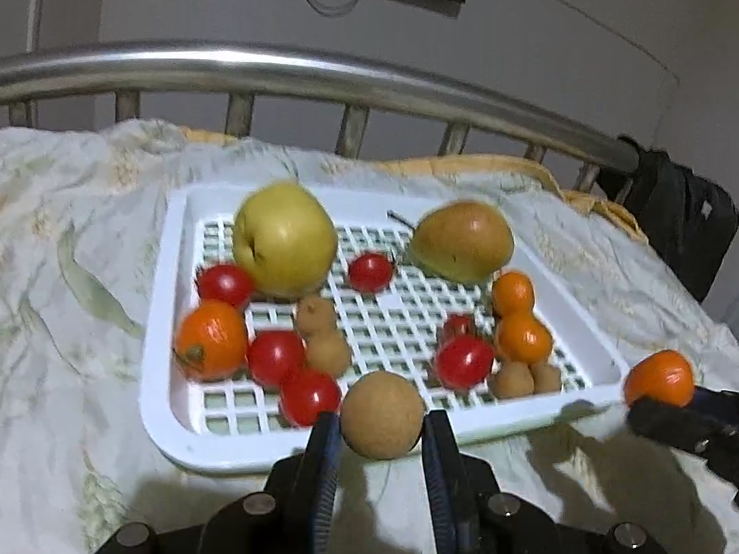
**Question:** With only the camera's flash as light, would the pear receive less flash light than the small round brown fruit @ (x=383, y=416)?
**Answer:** Yes

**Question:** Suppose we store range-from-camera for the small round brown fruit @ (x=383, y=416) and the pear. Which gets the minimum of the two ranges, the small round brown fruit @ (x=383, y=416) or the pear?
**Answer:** The small round brown fruit

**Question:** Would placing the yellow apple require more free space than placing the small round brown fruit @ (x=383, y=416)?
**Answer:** Yes

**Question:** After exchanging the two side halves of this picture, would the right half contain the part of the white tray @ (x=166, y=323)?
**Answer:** Yes

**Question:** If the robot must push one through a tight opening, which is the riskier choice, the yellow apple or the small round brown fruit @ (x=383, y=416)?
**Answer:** The yellow apple

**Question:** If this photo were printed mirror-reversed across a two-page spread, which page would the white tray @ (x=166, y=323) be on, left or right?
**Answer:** Right

